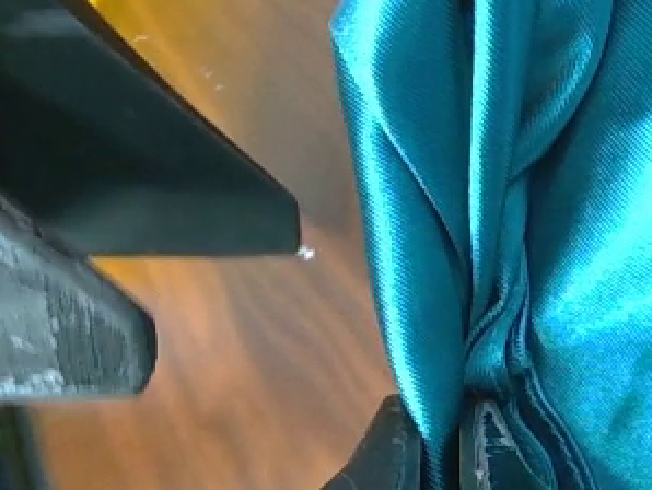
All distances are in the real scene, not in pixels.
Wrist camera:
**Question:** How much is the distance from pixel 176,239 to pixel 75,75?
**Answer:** My estimate is 40 millimetres.

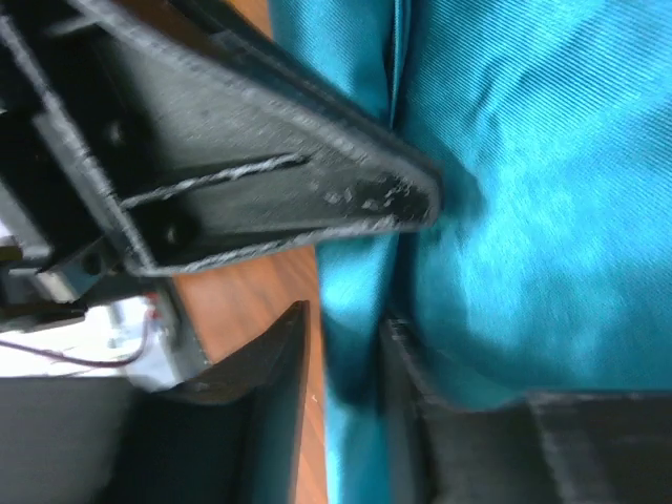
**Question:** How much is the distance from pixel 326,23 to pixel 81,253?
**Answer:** My estimate is 88 millimetres.

